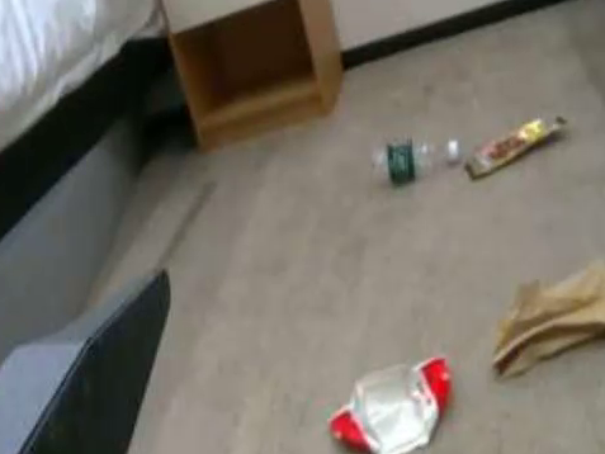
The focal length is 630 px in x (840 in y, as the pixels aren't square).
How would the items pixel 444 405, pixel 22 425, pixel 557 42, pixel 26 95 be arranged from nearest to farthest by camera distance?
1. pixel 22 425
2. pixel 444 405
3. pixel 26 95
4. pixel 557 42

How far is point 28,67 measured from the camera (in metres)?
1.24

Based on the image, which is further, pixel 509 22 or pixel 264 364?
pixel 509 22

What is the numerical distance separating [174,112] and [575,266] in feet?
5.17

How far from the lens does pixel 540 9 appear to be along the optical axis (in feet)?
6.08

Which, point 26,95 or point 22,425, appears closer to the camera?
point 22,425

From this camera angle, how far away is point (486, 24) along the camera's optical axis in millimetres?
1903

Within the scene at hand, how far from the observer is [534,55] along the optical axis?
158.5cm

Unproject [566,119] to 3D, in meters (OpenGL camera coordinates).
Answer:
(0.551, 0.168, -1.253)

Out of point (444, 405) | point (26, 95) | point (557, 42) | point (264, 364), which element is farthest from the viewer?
point (557, 42)

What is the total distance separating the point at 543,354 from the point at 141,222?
1116 millimetres

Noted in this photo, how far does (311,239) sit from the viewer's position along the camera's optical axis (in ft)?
4.12

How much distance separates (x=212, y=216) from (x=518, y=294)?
2.906ft

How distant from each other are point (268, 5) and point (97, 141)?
0.68 meters

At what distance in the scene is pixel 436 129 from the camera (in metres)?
1.44

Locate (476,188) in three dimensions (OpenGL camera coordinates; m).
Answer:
(0.333, 0.056, -1.172)

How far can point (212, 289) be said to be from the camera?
48.59 inches

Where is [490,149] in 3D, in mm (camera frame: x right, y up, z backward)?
(384, 120, -1246)

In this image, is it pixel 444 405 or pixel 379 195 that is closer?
pixel 444 405

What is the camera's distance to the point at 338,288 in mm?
1084

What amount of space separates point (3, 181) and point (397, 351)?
0.80 meters

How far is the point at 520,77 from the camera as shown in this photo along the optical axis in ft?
4.92

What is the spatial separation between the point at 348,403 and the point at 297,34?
1.32 meters
